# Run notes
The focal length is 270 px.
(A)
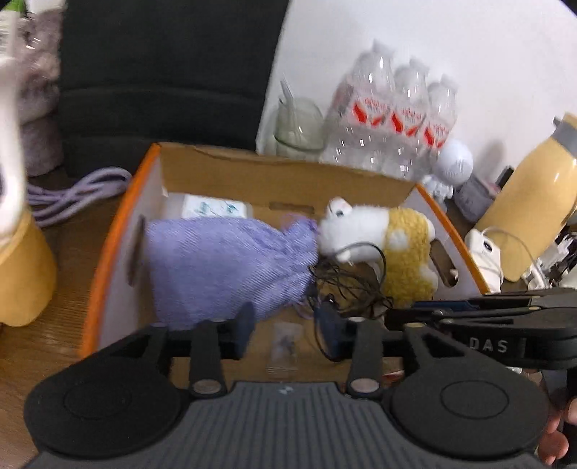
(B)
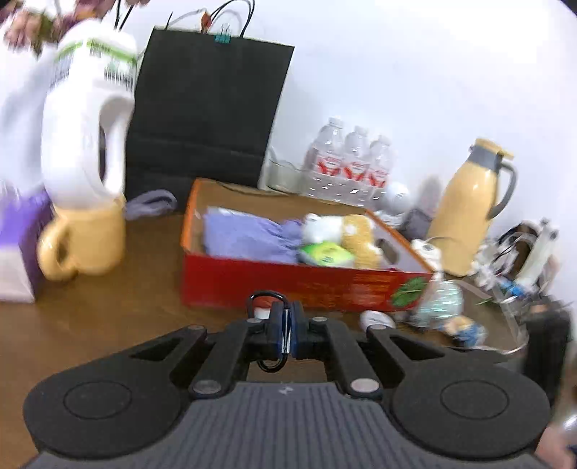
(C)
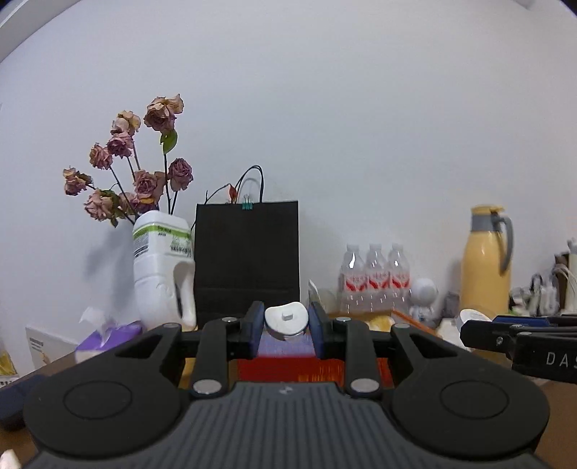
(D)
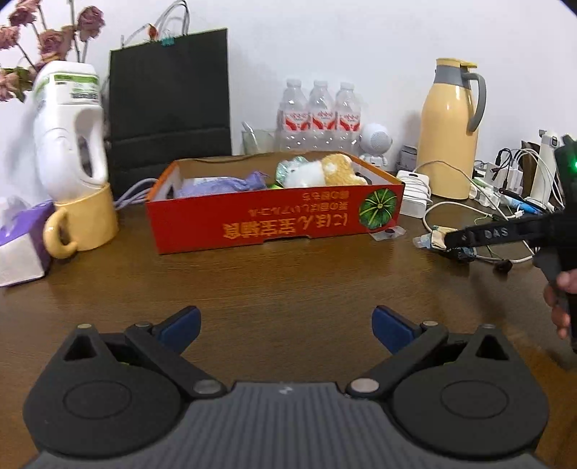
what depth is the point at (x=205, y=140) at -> about 18.4 inches
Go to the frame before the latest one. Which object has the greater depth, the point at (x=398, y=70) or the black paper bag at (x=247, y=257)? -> the point at (x=398, y=70)
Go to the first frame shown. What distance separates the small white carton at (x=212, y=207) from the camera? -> about 9.2 inches
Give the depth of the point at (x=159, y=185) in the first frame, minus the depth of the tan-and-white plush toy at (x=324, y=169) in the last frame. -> -6.3 inches
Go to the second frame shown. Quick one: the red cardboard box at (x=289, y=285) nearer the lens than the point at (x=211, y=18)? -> yes
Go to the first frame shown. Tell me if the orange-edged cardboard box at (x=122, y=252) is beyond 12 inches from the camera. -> no
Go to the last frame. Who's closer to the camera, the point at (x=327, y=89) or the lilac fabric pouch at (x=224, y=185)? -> the lilac fabric pouch at (x=224, y=185)
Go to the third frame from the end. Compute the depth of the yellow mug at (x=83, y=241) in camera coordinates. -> about 9.1 inches
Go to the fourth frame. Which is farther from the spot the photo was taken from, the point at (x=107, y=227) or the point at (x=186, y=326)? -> the point at (x=107, y=227)
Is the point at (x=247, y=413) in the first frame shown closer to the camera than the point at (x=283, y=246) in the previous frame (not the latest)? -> yes
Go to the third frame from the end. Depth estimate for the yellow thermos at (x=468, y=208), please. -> about 18.8 inches
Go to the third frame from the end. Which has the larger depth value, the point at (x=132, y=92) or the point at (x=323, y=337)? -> the point at (x=132, y=92)
